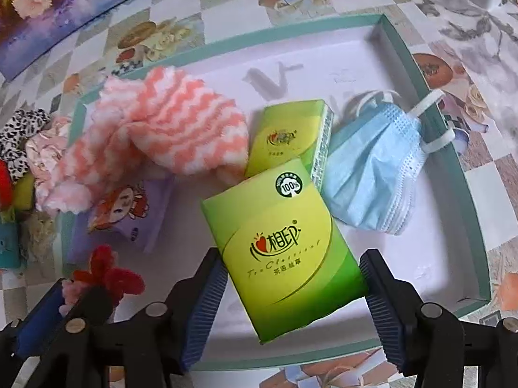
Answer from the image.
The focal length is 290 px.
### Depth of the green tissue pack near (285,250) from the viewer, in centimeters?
10.6 centimeters

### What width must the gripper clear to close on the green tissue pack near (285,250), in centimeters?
4.6 centimeters

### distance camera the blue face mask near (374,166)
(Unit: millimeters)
172 millimeters

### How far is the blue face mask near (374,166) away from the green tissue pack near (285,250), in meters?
0.091 meters

